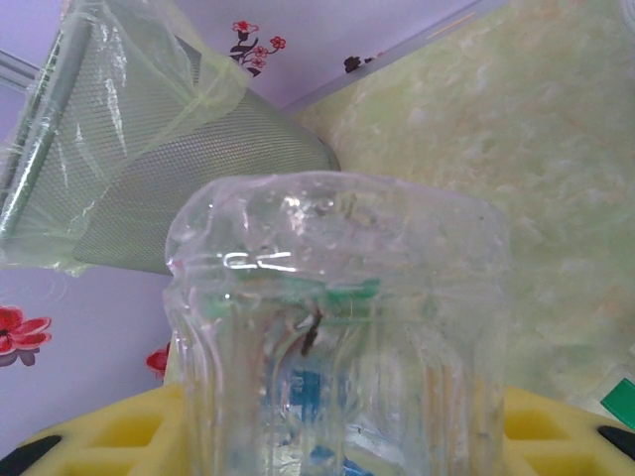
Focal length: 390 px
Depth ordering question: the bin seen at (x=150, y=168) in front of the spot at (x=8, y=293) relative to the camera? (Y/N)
Y
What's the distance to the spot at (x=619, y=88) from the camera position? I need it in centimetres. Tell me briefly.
Looks like 27.4 centimeters.
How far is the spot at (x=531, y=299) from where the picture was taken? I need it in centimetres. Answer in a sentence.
I'd estimate 27.8 centimeters.
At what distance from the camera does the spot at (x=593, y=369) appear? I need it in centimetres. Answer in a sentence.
I'd say 24.2 centimeters.
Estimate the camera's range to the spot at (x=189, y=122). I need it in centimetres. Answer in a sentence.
The camera is 29.6 centimeters from the spot at (x=189, y=122).
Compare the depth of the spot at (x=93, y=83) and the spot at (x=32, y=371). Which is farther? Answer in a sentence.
It's the spot at (x=32, y=371).
